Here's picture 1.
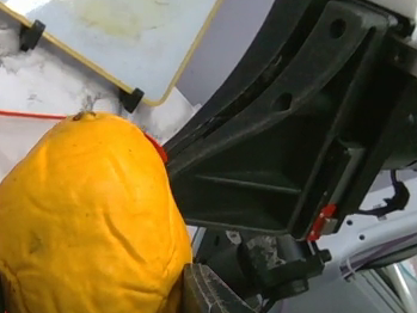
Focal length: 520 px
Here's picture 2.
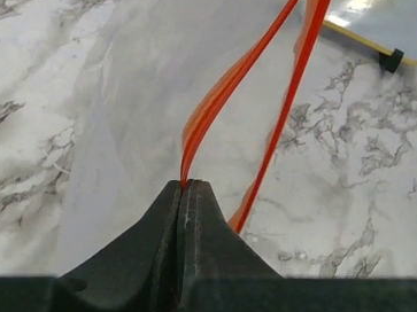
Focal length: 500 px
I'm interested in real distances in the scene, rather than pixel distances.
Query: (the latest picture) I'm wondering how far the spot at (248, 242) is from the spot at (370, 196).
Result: 15.8 cm
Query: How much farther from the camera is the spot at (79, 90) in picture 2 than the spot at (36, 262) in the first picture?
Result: 34.3 cm
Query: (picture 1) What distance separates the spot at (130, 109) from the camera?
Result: 65.0 cm
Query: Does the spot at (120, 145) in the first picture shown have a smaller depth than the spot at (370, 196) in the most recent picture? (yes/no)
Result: yes
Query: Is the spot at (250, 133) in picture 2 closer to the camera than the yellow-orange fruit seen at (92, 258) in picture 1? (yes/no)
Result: no
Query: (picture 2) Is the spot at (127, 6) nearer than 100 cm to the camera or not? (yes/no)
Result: yes
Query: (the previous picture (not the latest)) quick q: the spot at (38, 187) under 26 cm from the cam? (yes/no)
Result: yes
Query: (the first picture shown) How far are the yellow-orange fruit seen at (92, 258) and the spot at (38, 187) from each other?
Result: 2.2 cm
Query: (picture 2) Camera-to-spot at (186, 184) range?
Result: 13.9 cm
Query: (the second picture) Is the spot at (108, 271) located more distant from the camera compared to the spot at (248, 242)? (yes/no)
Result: no
